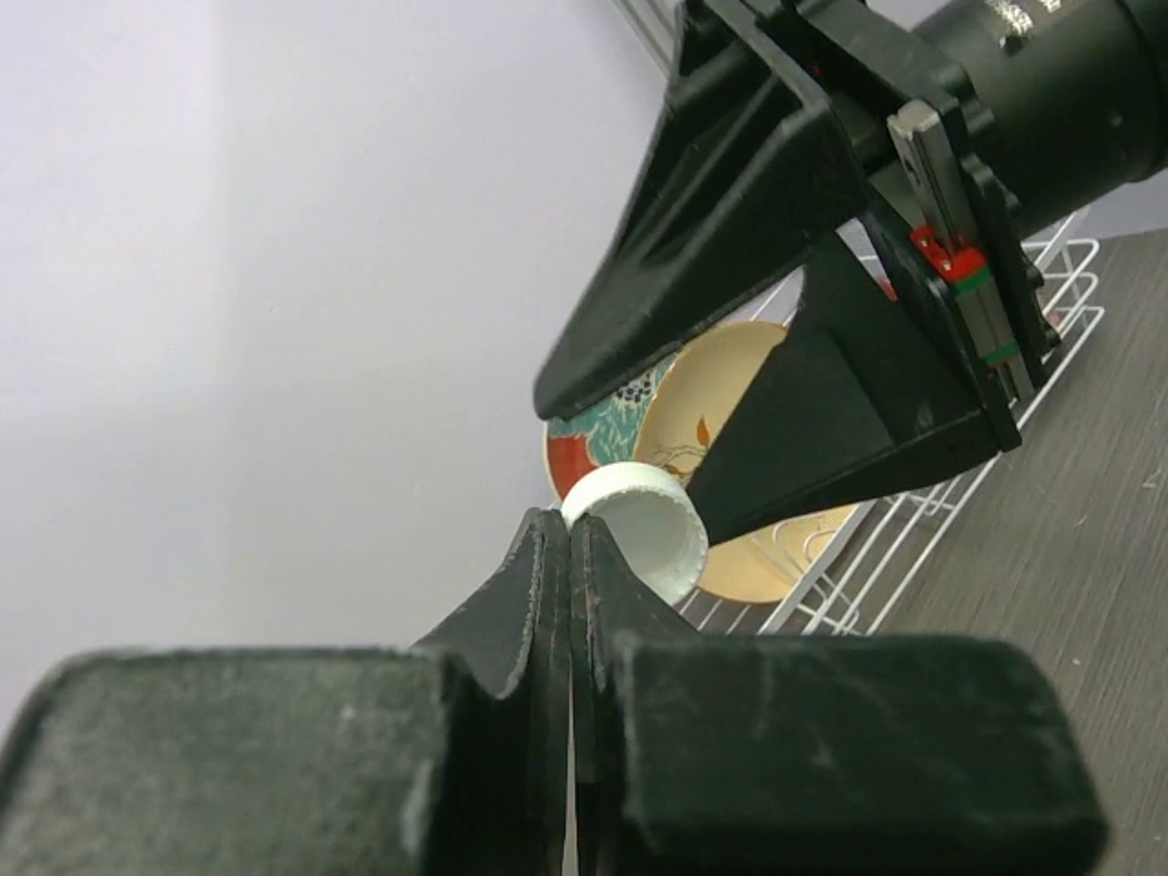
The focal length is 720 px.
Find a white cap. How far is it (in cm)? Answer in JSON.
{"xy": [646, 510], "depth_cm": 14.5}
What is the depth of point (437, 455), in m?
0.662
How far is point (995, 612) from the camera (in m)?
0.437
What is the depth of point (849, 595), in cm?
51.2
